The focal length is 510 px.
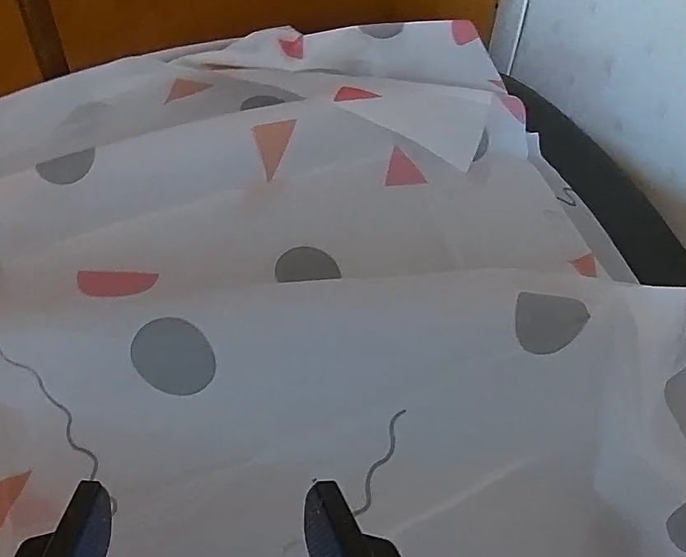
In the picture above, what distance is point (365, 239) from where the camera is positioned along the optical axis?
0.251m

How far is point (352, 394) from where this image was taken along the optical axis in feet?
0.582

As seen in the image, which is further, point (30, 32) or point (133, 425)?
point (30, 32)

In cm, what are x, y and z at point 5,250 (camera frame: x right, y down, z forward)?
(-16.2, -1.9, 20.8)

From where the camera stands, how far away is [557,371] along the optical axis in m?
0.176

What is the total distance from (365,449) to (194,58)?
26.2 cm

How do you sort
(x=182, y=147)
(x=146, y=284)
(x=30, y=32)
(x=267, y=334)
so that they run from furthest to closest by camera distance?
(x=30, y=32)
(x=182, y=147)
(x=146, y=284)
(x=267, y=334)

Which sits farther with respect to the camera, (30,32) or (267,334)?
(30,32)

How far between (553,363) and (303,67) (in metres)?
0.224

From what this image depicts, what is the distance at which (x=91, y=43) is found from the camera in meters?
0.290

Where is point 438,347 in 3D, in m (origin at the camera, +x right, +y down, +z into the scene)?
(0.034, 0.023, 0.175)

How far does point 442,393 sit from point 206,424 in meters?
0.087

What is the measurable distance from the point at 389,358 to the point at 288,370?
36 mm

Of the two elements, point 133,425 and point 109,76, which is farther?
point 109,76

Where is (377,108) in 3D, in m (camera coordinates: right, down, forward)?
(0.023, -0.095, 0.274)

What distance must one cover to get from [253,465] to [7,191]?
17.6 centimetres

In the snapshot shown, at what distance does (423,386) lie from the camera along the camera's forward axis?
0.582ft

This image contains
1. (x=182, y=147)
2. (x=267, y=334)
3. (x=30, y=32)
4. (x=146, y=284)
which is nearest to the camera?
(x=267, y=334)

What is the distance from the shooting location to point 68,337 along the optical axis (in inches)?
6.60

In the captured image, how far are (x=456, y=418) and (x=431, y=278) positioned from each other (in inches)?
2.01

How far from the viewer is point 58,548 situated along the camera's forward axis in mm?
71

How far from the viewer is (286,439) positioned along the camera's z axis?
0.177 metres

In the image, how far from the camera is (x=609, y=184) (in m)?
0.334
